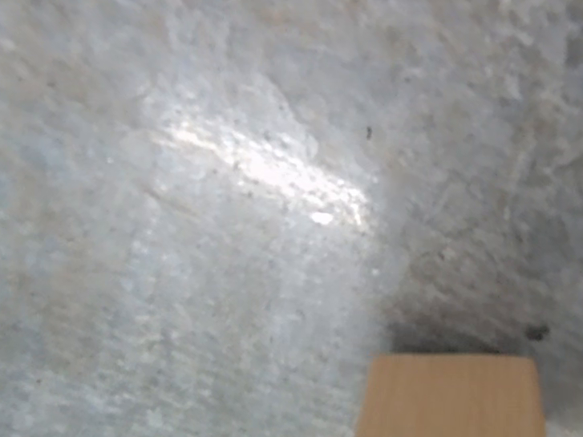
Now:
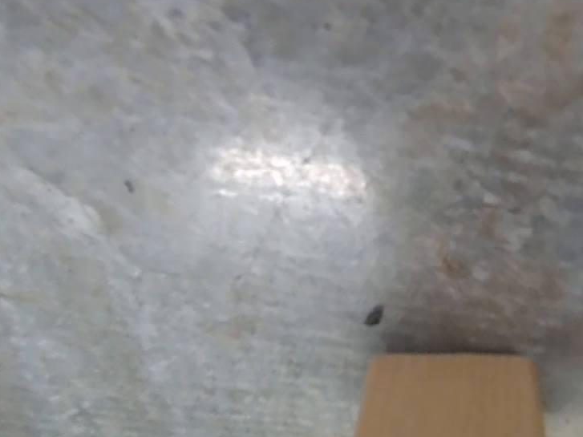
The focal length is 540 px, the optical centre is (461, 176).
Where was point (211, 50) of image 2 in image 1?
[533, 37]
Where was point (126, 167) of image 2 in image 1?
[377, 113]
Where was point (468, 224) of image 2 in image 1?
out of view
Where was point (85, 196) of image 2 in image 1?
[315, 126]
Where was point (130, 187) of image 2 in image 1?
[369, 133]
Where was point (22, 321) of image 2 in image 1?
[158, 228]
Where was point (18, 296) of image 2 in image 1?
[173, 201]
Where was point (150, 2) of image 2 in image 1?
out of view
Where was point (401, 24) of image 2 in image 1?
out of view
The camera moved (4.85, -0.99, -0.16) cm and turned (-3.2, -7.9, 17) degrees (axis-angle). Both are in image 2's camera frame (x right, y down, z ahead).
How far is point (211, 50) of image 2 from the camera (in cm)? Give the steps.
Match in image 1: (533, 37)
Lens distortion: small, but non-square pixels can throw off triangulation
Depth ≈ 7.5 cm
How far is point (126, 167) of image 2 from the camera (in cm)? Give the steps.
Match in image 1: (377, 113)
Lens distortion: small
Corrected for the turn = (377, 113) rotated by (3.2, 7.9, -17) degrees = (432, 100)
Parallax in x = 432 − 126 = 306 px
Pixels from centre = 432 − 461 = -29 px
Depth = (focal length × move right − pixels from centre × move ahead) ÷ parallax = (540 × 4.85 − (-29) × (-0.16)) ÷ 306 = (2619 − 4.64) ÷ 306 = 2614.36 ÷ 306 = 8.5 cm
